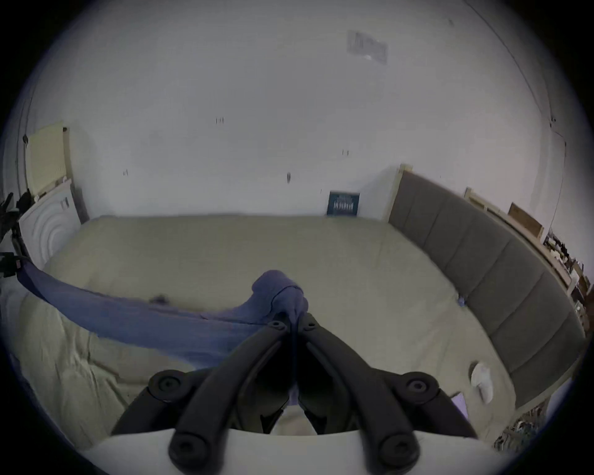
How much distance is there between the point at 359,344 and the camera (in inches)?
11.87

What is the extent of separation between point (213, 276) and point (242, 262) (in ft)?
0.30

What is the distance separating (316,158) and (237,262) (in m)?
0.60

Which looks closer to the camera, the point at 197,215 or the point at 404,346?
the point at 404,346

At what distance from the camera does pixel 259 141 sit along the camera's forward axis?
712mm

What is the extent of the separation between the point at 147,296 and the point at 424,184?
1.04 meters

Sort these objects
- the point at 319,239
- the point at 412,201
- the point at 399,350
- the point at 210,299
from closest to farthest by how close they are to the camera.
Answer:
the point at 399,350 < the point at 210,299 < the point at 319,239 < the point at 412,201

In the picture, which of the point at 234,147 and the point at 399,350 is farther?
the point at 234,147

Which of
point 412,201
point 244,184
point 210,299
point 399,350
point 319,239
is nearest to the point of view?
point 399,350

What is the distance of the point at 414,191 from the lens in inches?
26.47

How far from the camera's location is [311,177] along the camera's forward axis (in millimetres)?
835

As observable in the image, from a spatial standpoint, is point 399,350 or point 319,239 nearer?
point 399,350

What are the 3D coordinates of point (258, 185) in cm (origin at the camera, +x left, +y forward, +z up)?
(19.2, 83.1, 25.8)

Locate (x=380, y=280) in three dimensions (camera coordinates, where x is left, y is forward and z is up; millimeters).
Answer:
(-235, 452, -120)

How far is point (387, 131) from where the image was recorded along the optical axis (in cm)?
71.7

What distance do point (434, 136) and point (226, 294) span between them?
1270 millimetres

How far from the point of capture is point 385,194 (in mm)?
901

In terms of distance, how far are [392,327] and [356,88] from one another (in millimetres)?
938

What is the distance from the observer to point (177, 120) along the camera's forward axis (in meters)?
0.58

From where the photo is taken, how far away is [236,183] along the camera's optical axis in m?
0.81

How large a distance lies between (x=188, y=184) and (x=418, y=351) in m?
1.09

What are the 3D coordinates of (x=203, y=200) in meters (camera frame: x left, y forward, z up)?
(0.489, 0.829, 0.195)

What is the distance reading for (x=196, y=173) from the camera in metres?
0.74
